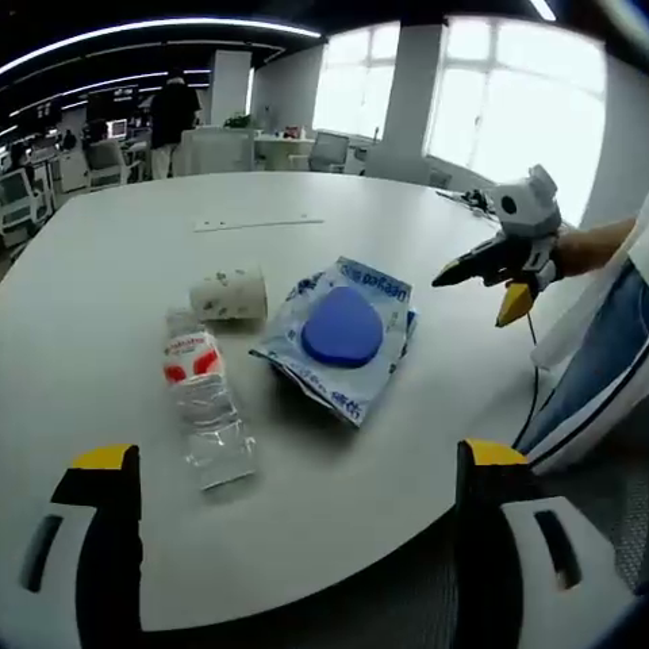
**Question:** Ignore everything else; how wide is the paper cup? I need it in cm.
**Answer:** 5.2 centimetres

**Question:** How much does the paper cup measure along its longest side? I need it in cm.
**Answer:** 8.1 centimetres

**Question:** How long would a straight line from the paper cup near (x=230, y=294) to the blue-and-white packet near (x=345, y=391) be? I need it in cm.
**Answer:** 15.3 centimetres

